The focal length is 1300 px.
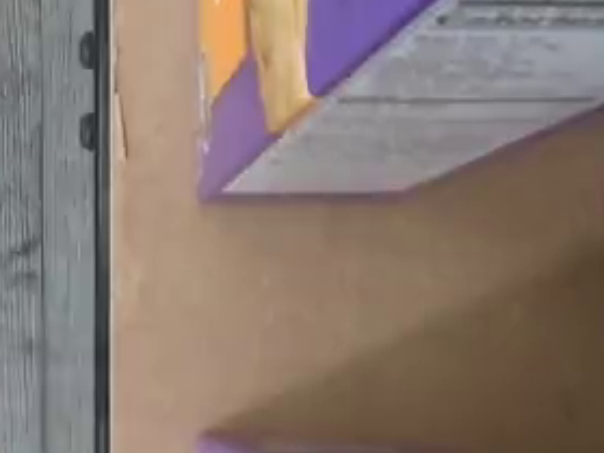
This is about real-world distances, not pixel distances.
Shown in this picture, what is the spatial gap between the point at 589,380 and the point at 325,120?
148 millimetres

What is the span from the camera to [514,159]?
0.316 metres

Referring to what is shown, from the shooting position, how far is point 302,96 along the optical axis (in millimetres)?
180

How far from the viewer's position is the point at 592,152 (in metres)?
0.319

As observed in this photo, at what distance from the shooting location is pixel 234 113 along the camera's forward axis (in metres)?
0.238

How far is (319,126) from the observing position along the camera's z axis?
7.71 inches

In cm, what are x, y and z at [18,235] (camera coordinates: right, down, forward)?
(-7.9, 0.2, 36.0)

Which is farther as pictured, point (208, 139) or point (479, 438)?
point (479, 438)

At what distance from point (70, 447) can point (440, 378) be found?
0.111 metres

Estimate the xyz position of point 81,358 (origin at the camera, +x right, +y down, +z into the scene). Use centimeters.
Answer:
(-6.2, 3.7, 36.0)

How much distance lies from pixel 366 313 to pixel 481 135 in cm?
10.1

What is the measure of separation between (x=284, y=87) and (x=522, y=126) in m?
0.040

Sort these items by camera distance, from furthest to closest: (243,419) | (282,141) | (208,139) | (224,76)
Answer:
(243,419)
(208,139)
(224,76)
(282,141)

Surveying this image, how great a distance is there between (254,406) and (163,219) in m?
0.048

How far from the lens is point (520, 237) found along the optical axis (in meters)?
0.314

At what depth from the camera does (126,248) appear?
298 millimetres

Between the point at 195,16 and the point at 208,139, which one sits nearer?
the point at 208,139

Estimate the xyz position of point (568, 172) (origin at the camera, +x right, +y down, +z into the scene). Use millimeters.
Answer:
(63, -13, 317)

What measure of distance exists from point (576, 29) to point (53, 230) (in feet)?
0.799

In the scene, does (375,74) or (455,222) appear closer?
(375,74)

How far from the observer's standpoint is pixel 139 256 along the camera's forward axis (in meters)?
0.299

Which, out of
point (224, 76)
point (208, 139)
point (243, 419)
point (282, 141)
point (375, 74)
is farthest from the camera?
point (243, 419)

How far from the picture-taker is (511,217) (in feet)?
1.031
